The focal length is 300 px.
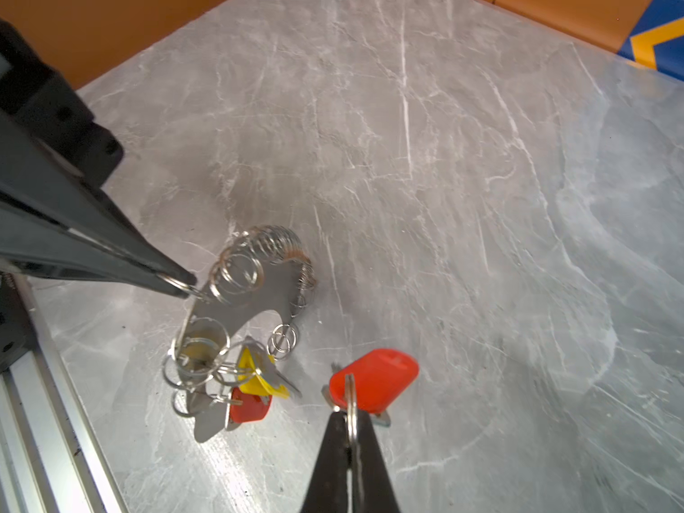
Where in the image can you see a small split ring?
(352, 402)

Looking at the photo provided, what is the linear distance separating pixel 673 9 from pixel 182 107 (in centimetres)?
64.6

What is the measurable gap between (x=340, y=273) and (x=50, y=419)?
29.0 centimetres

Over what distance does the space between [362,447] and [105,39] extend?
70.7cm

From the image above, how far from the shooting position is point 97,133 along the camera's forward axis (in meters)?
0.15

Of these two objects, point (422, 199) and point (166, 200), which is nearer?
point (422, 199)

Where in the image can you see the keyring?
(246, 299)

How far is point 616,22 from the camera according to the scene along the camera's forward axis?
401mm

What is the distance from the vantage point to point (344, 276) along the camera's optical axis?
0.30m

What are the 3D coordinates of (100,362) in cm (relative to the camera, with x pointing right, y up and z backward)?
(-23.1, -9.4, -29.7)

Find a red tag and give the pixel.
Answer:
(376, 380)

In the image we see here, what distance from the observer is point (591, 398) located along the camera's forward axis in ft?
0.78

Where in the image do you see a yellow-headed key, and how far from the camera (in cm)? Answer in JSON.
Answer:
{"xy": [258, 375], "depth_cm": 15.6}

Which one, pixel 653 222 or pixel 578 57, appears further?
pixel 578 57

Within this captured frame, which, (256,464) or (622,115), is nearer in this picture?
(256,464)

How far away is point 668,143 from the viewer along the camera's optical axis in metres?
0.33

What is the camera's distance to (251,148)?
391mm

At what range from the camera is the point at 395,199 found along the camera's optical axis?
1.100ft

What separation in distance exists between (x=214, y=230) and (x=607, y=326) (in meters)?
0.39

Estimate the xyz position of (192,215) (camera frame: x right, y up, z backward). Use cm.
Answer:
(-17.3, 4.5, -35.6)

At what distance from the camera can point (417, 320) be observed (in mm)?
278
